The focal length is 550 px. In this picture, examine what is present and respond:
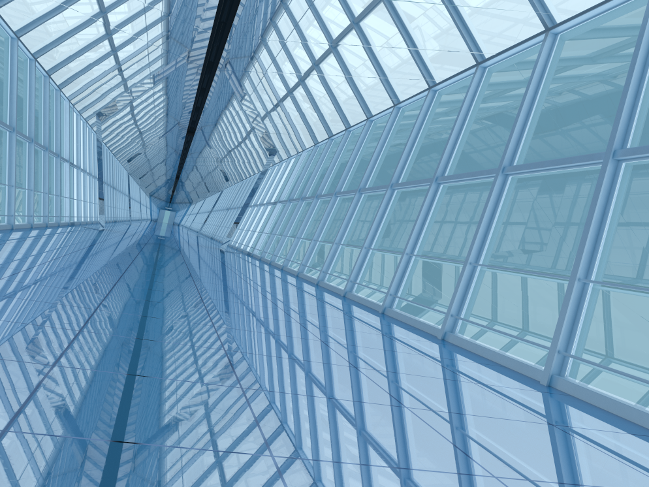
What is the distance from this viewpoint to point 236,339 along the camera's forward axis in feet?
16.2

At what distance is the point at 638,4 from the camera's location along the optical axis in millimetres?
45940

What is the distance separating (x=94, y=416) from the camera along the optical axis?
2.63 metres

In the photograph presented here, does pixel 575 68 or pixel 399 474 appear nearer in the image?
pixel 399 474

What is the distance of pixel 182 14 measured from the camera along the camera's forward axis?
7394 millimetres

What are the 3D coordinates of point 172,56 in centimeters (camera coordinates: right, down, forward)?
(-284, -334, 974)

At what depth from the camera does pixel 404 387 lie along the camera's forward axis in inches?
171

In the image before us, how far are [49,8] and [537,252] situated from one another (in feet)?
124

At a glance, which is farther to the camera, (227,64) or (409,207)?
(409,207)

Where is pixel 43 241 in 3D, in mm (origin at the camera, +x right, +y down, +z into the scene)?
(-5467, -48, 11232)

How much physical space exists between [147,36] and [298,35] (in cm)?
302

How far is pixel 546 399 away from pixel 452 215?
31.2 metres

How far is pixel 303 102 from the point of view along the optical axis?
12983 mm

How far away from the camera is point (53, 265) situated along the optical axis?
7689 mm

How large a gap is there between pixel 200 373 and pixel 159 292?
11.4ft

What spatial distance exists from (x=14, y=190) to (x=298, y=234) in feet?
25.1

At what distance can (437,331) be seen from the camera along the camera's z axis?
7.65 metres

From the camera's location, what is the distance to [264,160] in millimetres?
26985

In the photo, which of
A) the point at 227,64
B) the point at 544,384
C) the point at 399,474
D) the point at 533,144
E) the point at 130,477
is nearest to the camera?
the point at 130,477

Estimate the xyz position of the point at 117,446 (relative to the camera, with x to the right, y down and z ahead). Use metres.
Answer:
(-0.77, 0.72, 2.38)

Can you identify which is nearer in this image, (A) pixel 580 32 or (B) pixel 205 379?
(B) pixel 205 379

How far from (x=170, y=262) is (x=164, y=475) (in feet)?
32.6

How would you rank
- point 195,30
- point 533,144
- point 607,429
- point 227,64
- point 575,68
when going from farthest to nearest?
1. point 575,68
2. point 533,144
3. point 227,64
4. point 195,30
5. point 607,429
